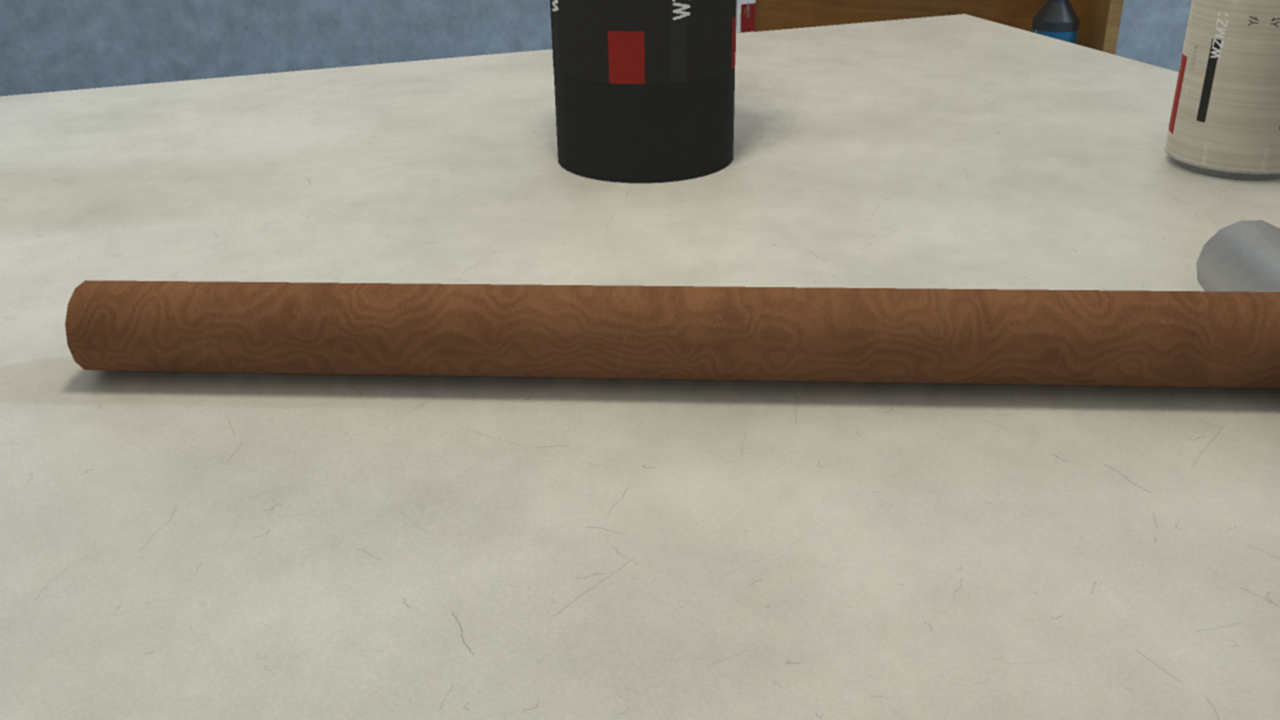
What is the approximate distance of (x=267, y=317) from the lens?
302 mm

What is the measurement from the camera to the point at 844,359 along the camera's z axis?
0.294 meters

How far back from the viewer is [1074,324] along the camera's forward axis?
289 mm

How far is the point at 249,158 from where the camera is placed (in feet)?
1.676

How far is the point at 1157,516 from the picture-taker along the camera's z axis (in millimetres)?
250

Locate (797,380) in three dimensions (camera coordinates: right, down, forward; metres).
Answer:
(0.041, 0.005, 0.302)

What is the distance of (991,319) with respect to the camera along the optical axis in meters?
0.291

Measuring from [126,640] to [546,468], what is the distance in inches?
3.77

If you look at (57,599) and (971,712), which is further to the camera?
(57,599)

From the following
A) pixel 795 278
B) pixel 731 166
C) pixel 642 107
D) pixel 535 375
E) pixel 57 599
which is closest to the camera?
pixel 57 599

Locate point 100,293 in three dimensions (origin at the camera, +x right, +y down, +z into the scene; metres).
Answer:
(-0.143, -0.018, 0.308)

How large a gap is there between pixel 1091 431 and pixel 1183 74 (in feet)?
0.813

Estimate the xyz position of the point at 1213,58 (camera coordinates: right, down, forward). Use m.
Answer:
(0.220, -0.116, 0.447)

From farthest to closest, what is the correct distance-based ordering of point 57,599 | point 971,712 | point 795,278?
1. point 795,278
2. point 57,599
3. point 971,712

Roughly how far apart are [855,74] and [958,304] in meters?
0.378

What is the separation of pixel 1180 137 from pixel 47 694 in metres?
0.442

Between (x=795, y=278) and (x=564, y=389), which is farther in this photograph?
(x=795, y=278)

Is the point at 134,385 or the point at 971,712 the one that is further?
the point at 134,385

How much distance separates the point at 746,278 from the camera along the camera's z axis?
37.6 cm

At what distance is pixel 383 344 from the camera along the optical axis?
11.85 inches

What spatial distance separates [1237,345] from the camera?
0.286m

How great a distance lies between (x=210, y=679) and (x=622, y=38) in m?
0.305

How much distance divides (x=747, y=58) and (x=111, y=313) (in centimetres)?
46.0
